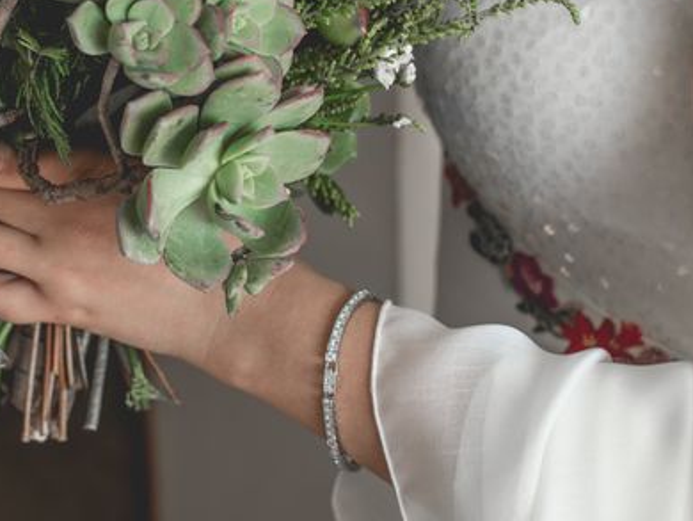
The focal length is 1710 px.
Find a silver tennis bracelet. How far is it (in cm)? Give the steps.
Pixel: (334, 376)
Opposite edges: (336, 468), (356, 290)
Size in pixels = sqrt((356 - 336)^2 + (468 - 290)^2) = 179 px
Actual size ≈ 6.2 cm
Depth = focal length * actual size / size in pixels = 1710 * 6.2 / 179 = 59.2 cm
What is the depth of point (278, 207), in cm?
51.7
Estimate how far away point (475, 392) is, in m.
0.56
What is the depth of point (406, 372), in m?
0.57
